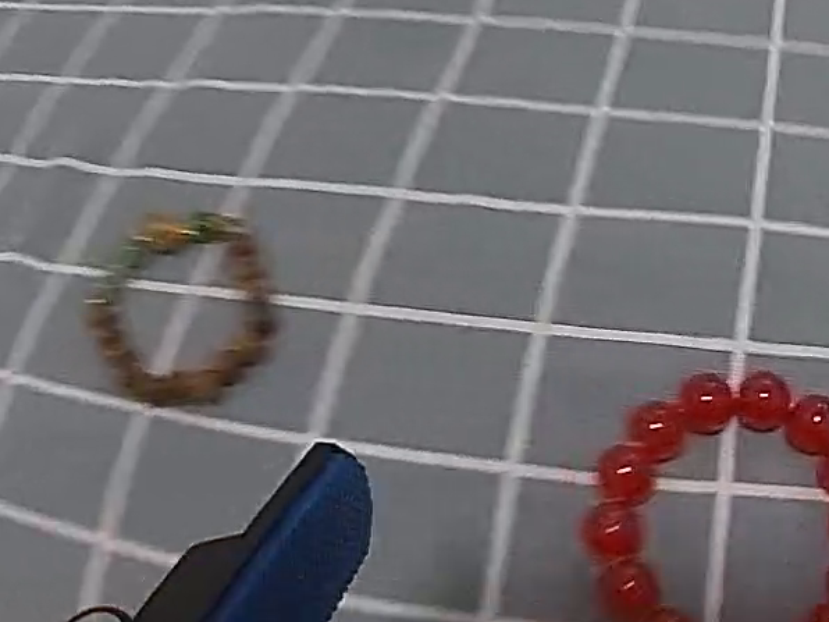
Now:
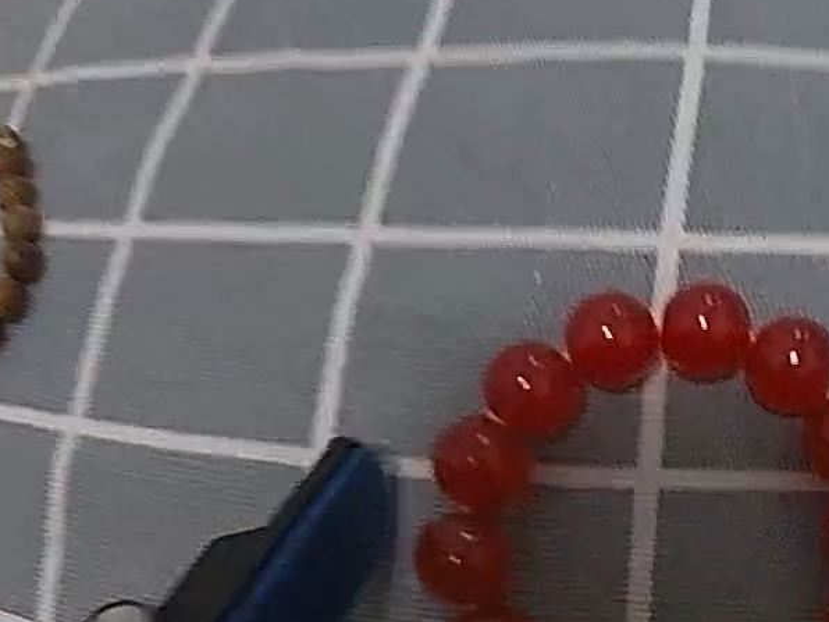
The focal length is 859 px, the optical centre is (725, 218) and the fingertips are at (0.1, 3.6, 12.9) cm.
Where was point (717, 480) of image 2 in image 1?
[766, 491]
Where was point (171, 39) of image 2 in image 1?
[373, 170]
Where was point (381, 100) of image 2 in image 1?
[546, 239]
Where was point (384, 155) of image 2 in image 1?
[550, 277]
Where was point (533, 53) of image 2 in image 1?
[649, 215]
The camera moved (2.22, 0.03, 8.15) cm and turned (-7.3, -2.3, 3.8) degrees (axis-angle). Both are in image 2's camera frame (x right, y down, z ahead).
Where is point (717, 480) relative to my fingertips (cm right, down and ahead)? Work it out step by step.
In image 1: (766, 491)
Lens distortion: small
Corrected for the turn = (766, 491) rotated by (7.3, 2.3, -3.8) degrees = (813, 371)
Parallax in y = 371 - 480 = -109 px
Pixels from centre = 371 - 218 = 153 px
Depth = (focal length · move down - pixels from centre · move ahead) / parallax = (859 · 0.03 - 153 · 8.15) / (-109) = (25.77 - 1246.95) / (-109) = -1221.18 / (-109) = 11.2 cm
Right of the camera = (x - centre x) · depth / focal length = (717 - 725) · 11.2 / 859 = -0.1 cm
Down from the camera = (y - centre y) · depth / focal length = (480 - 218) · 11.2 / 859 = 3.4 cm
From the fingertips = (right, down, depth) - fingertips = (-0.1, 3.4, 11.2) - (0.1, 3.6, 12.9) = (-0.2, -0.2, -1.7) cm
Would the fingertips close on that exact spot? yes
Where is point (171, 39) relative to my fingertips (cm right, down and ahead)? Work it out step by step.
In image 1: (373, 170)
Lens distortion: too large to triangulate
Depth ≈ 14.8 cm
Right of the camera ≈ -11.5 cm
Down from the camera ≈ -3.7 cm
From the fingertips = (right, down, depth) - fingertips = (-11.5, -3.7, 14.8) - (0.1, 3.6, 12.9) = (-11.6, -7.3, 1.9) cm
Would the fingertips close on that exact spot? no
